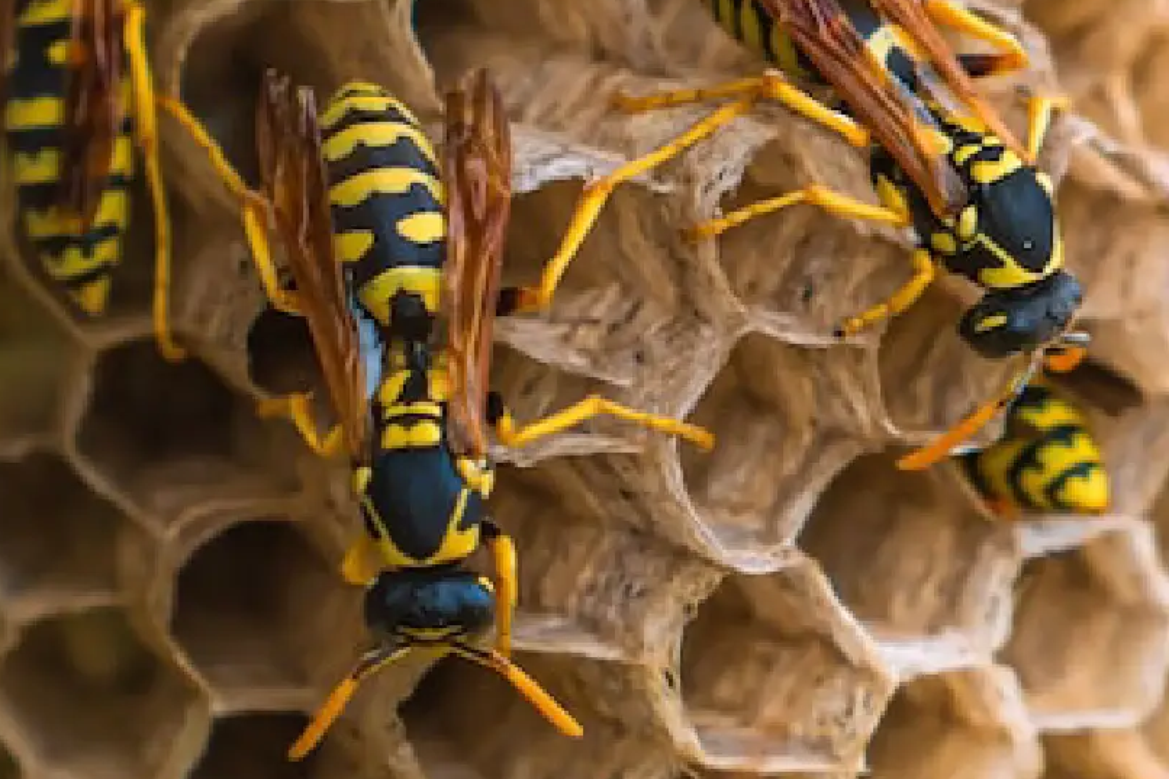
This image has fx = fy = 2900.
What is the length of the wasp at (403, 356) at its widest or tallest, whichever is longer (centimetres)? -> about 1.7 centimetres
